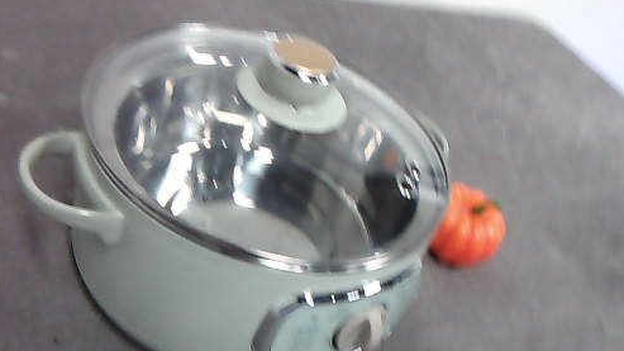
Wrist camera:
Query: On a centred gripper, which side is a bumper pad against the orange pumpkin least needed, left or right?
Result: Left
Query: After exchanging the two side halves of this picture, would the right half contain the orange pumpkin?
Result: No
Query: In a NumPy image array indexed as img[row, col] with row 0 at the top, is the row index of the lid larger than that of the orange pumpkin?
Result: No
